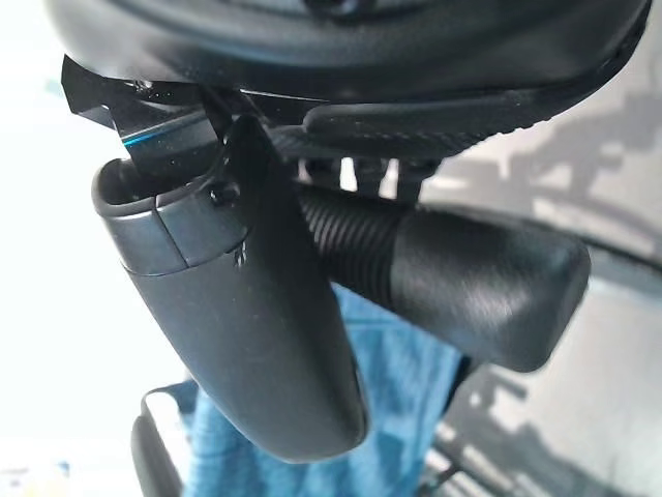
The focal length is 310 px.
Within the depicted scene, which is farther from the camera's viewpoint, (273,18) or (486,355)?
(486,355)

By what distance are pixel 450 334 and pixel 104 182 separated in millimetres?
83

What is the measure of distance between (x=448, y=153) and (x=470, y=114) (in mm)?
25

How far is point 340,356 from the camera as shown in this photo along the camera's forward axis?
0.268 ft

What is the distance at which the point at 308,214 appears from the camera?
0.303ft

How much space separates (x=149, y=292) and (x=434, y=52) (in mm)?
68

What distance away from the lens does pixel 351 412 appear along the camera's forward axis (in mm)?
90

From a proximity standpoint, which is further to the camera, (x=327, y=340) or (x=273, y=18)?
(x=327, y=340)

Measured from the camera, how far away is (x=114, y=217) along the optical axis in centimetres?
5.9

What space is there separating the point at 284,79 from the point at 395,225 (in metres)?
0.045

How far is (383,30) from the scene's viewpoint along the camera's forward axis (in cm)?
4.4

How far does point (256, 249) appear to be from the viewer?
0.064m

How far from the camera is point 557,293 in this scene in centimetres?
6.7

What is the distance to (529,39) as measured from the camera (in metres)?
0.049

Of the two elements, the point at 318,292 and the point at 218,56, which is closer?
the point at 218,56

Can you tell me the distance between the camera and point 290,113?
0.066 meters

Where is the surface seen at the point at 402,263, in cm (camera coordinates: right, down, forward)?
(1.8, 0.1, 8.0)

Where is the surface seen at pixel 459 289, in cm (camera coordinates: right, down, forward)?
(3.0, 0.7, 7.4)

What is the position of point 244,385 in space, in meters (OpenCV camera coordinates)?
(-0.021, 0.031, 0.076)

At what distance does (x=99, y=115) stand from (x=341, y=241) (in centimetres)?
5.9

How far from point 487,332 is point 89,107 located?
0.095 meters
